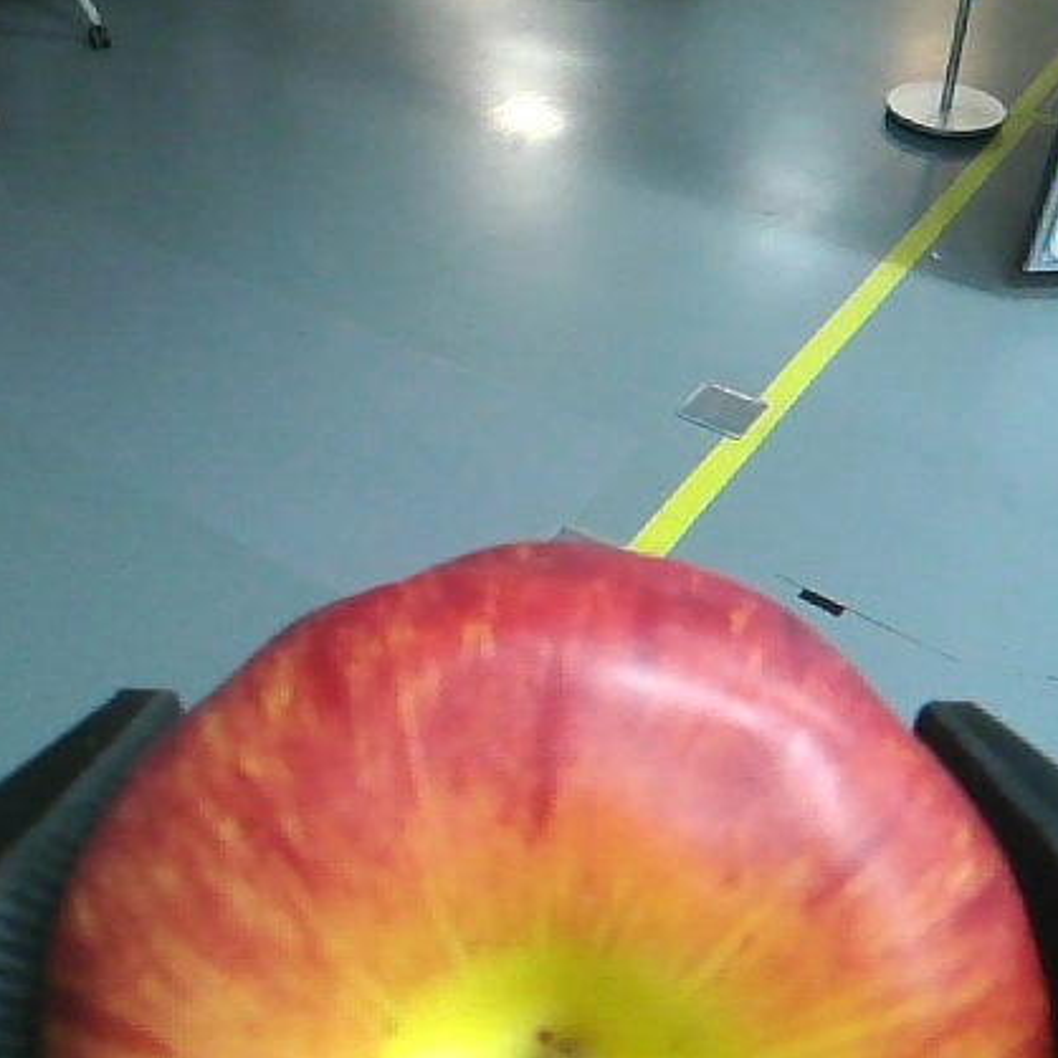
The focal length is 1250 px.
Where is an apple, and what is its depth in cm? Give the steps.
Position in the image: (547, 831)
Opposite edges: (94, 831), (985, 831)
Apparent span = 985 - 94 = 891 px
True span ≈ 6.6 cm
Depth = focal length × true span / apparent span = 1250 × 6.6 / 891 = 9.3 cm
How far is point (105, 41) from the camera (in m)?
3.186
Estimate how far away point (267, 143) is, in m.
2.802
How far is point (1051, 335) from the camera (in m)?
2.272
